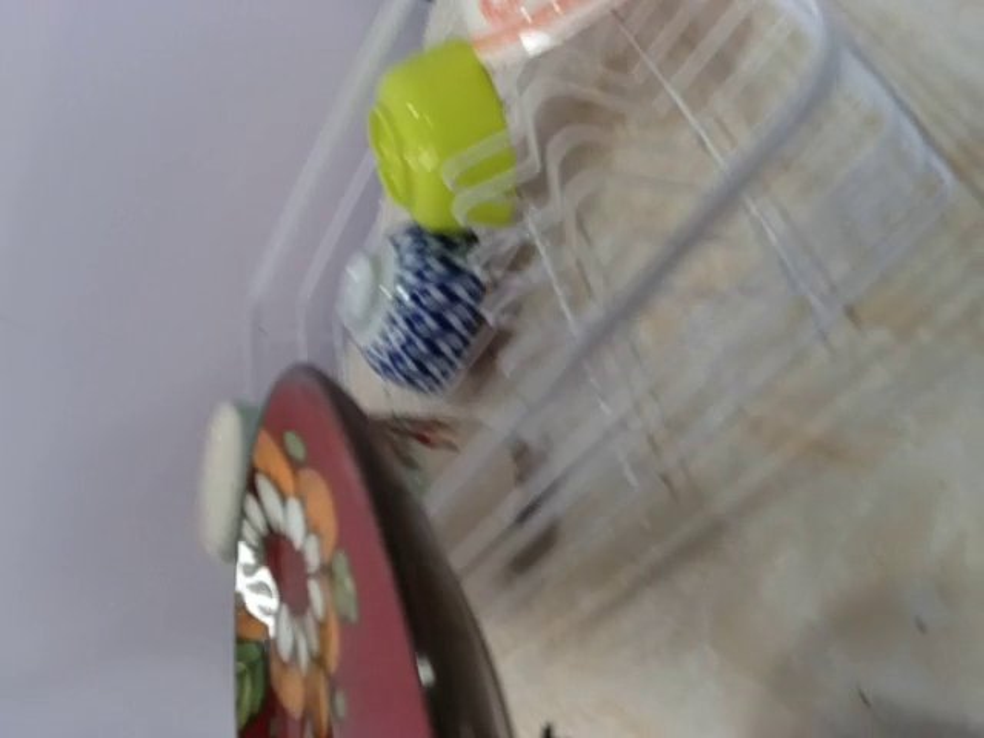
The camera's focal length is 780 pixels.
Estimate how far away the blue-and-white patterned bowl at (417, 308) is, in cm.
47.5
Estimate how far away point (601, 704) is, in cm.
34.2
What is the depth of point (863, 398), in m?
0.26
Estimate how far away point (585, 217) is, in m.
0.43
